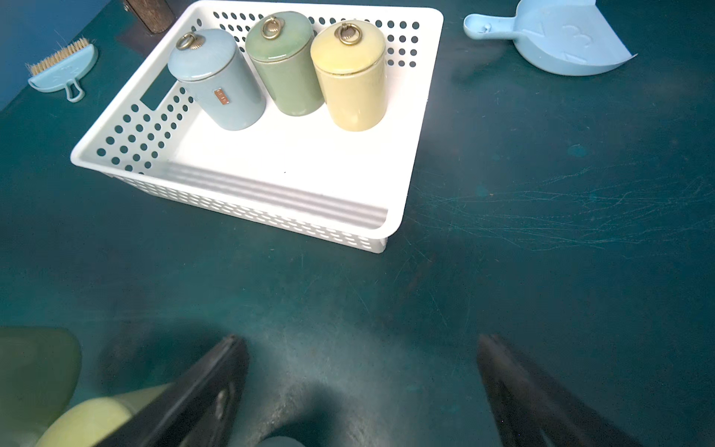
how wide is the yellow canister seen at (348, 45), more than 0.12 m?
nope
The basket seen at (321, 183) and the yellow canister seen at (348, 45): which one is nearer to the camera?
It looks like the yellow canister is nearer.
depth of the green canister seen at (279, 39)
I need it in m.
Somewhere near 0.28 m.
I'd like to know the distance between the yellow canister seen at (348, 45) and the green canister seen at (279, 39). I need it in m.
Straight line: 0.08 m.
